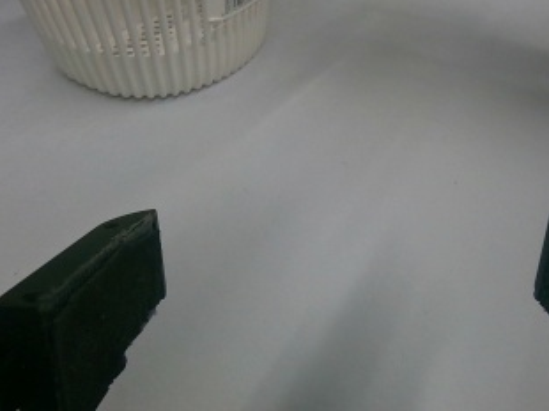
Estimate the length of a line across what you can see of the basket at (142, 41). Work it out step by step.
Physical size ≈ 13.3 cm
Edges: (43, 41), (261, 41)
Size in the image = 261 - 43 = 218 px
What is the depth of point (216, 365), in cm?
15.1
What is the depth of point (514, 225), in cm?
21.2
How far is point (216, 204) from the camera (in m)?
0.200
